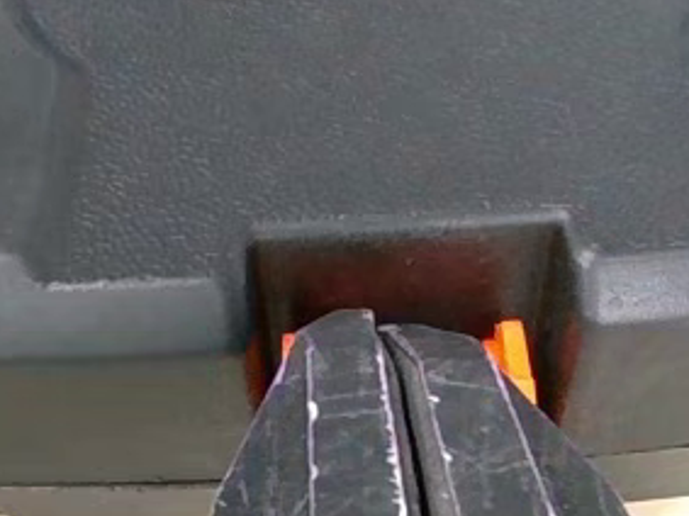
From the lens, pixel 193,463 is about 12 centimeters away.
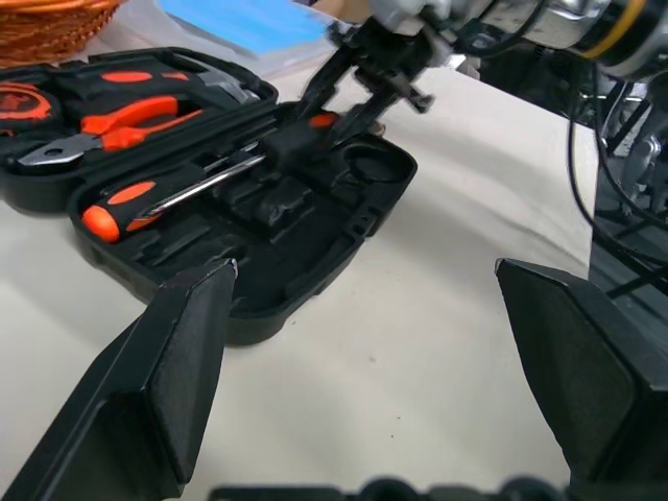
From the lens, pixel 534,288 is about 9 centimeters away.
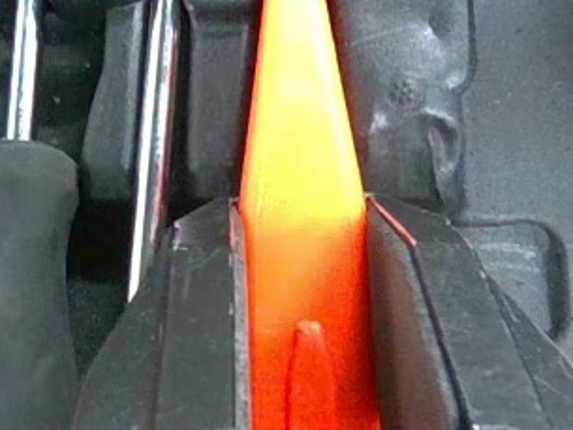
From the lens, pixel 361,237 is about 9 centimeters away.
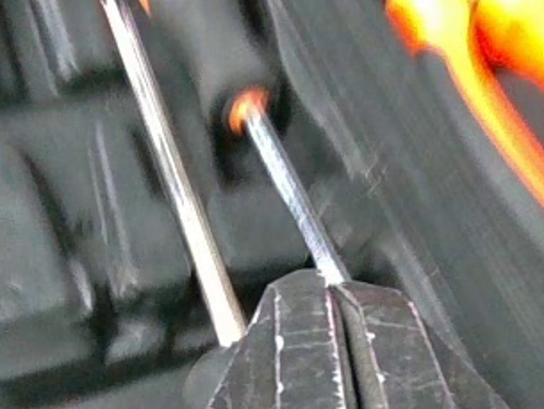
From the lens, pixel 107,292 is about 13 centimeters away.
